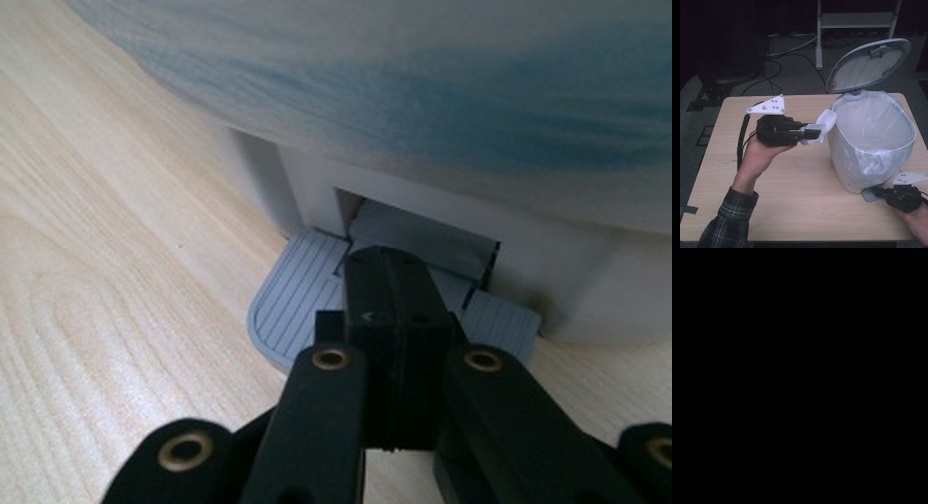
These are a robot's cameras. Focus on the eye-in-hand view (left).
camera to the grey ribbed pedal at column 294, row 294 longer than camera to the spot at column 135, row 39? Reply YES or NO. YES.
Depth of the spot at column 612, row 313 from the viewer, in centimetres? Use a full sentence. From the viewpoint of this photo, the spot at column 612, row 313 is 9.3 cm away.
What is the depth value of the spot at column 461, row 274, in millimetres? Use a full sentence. The spot at column 461, row 274 appears at a camera distance of 95 mm.
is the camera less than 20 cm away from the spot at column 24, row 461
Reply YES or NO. YES.
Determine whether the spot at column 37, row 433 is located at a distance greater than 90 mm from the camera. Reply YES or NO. YES.
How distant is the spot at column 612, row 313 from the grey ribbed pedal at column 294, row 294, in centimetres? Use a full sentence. The grey ribbed pedal at column 294, row 294 and the spot at column 612, row 313 sit about 6.5 cm from each other.
